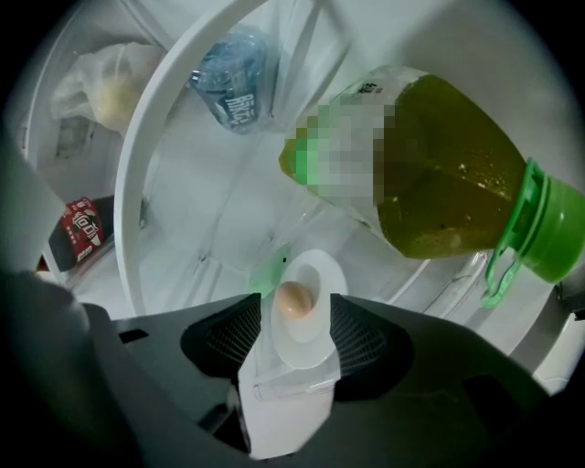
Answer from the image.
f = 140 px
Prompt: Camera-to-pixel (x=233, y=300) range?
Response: 7.8cm

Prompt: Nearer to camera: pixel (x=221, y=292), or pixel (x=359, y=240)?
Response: pixel (x=359, y=240)

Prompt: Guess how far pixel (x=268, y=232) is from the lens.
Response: 36.1cm

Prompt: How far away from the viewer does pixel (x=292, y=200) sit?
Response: 32.8cm

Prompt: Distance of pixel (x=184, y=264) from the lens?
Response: 29.9cm

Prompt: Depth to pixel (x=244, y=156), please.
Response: 27.2cm

